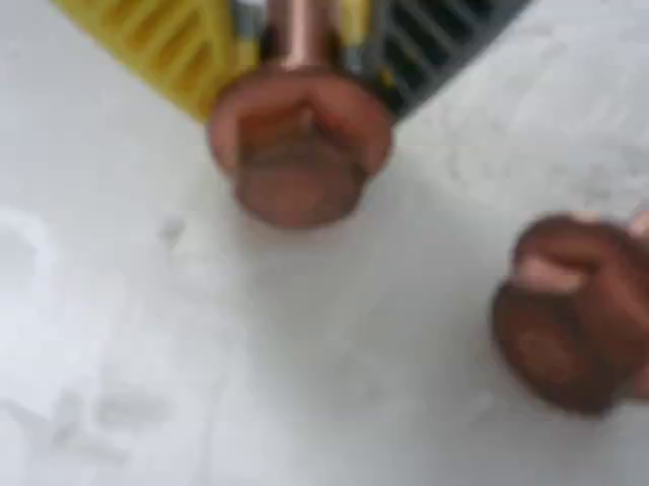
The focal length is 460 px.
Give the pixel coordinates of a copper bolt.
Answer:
[298,153]

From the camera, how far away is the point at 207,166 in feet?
0.374
